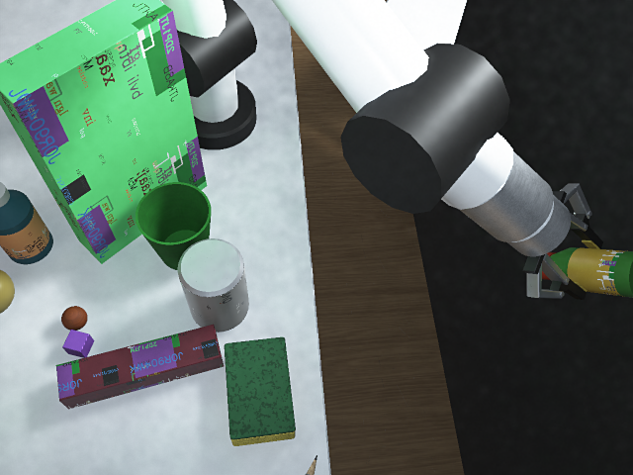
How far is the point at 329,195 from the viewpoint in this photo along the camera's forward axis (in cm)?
176.7

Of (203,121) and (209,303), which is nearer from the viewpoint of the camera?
(209,303)

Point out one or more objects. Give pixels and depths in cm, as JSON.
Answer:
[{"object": "box", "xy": [106, 117], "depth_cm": 64.0}, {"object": "can", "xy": [215, 283], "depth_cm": 67.3}]

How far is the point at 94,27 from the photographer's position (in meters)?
0.597

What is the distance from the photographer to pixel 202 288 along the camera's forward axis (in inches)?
26.36

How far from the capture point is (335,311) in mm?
1581

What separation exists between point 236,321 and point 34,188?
1.186ft

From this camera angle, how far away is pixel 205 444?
0.691 m

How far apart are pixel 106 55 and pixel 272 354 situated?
1.198ft

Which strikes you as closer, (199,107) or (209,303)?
(209,303)

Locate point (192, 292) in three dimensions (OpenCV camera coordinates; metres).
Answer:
(-0.136, 0.060, 0.671)

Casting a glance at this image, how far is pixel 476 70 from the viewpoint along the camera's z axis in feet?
1.530

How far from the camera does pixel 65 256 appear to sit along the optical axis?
31.76 inches

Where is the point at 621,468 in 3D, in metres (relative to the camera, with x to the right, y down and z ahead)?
(0.371, 0.281, 0.744)

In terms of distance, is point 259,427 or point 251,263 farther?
point 251,263

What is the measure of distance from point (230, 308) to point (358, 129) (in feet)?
1.063

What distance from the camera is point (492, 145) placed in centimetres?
48.6

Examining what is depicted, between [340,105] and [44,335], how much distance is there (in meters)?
1.377
